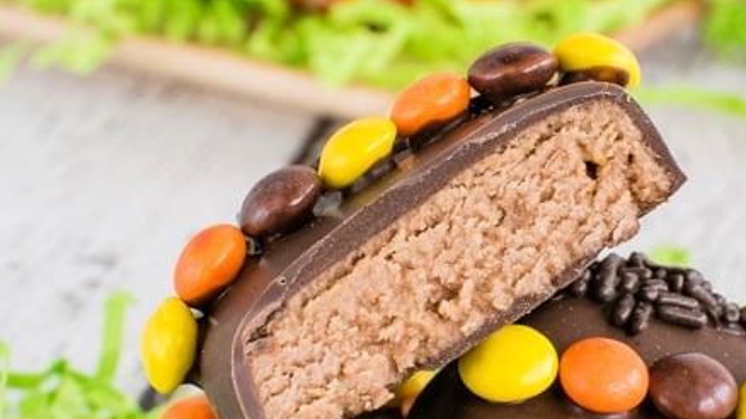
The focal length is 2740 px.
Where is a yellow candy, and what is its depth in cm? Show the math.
Position in the image: (169, 344)
Endpoints: (162, 390), (177, 297)
Apparent span = √((177 − 162)² + (390 − 297)²) = 94 px
Actual span ≈ 1.0 cm
Distance = focal length × actual span ÷ apparent span = 2740 × 1.0 ÷ 94 = 29.1 cm
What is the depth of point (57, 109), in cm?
49.7
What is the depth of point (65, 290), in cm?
42.4
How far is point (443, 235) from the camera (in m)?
0.294
